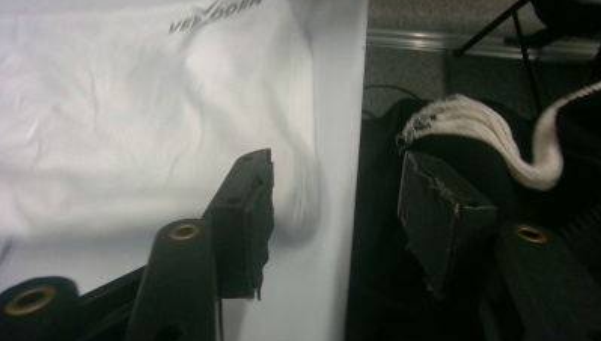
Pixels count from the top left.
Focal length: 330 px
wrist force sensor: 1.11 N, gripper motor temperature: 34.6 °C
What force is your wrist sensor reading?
1.11 N
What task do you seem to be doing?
You seem to be getting ready to grasp or handle a white cloth lying on a table.
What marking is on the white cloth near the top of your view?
Dark printed lettering
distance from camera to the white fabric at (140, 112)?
Close to 8in.
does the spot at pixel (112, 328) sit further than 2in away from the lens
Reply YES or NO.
YES.
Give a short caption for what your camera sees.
Open dark gripper jaws hover at the edge of a white table with a white cloth on it.
